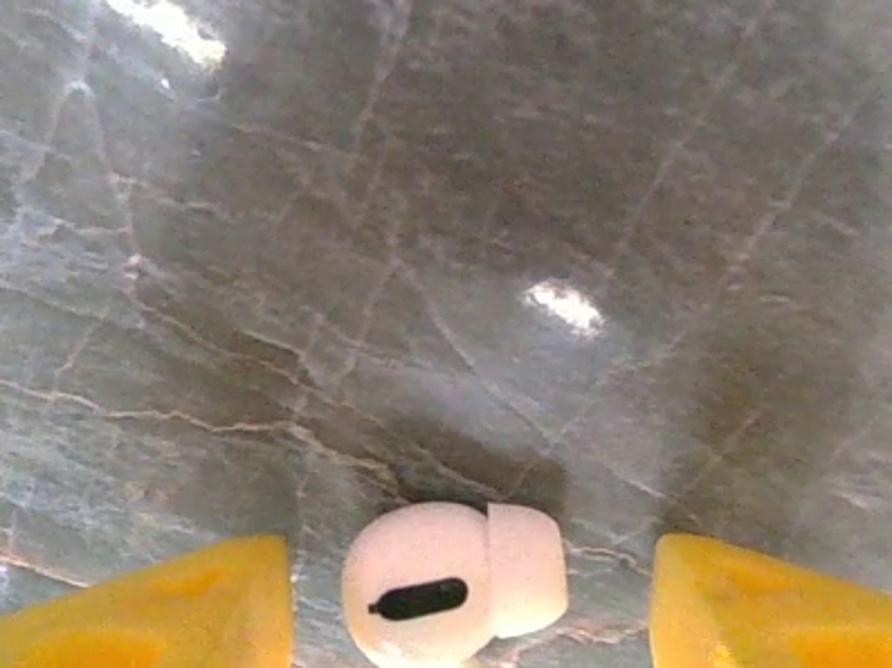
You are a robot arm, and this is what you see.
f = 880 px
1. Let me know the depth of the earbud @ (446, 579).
8.2 centimetres.
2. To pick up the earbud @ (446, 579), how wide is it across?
1.8 centimetres.
